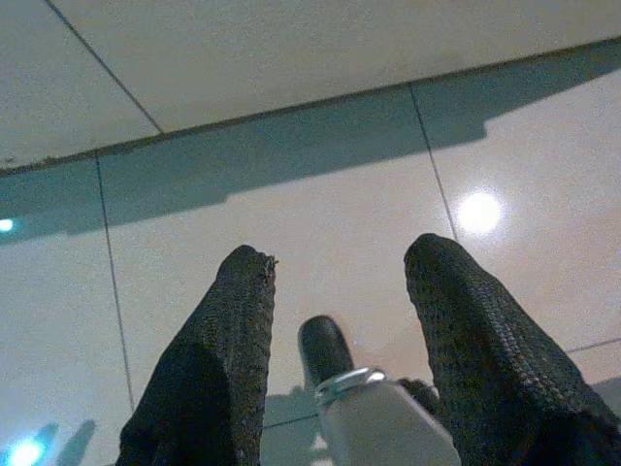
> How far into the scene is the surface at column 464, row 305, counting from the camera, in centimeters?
7.1 cm
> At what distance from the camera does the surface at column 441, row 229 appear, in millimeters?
641 mm
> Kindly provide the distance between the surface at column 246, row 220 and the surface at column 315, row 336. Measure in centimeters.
21.2 cm
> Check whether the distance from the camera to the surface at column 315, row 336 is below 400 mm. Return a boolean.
False
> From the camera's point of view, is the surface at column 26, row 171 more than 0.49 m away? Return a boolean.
True
